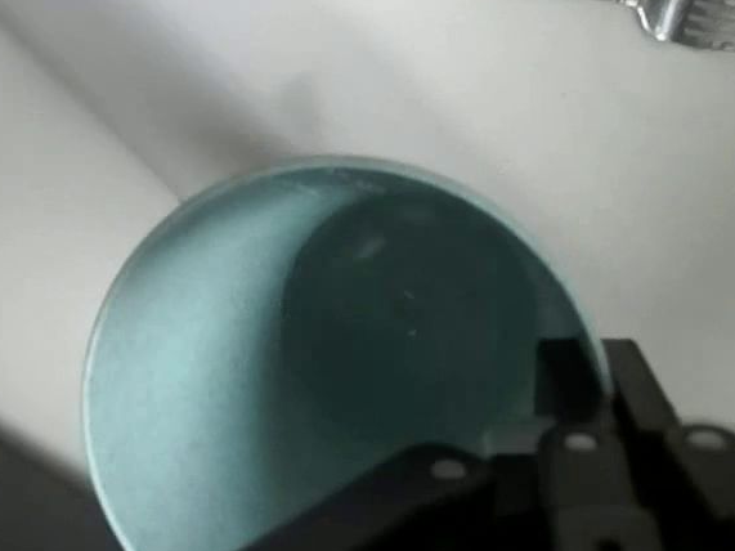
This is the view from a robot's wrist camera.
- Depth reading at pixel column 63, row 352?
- 14.4 inches
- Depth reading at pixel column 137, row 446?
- 7.1 inches
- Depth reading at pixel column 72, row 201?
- 13.9 inches
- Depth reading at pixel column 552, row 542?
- 3.8 inches
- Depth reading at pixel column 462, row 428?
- 9.1 inches
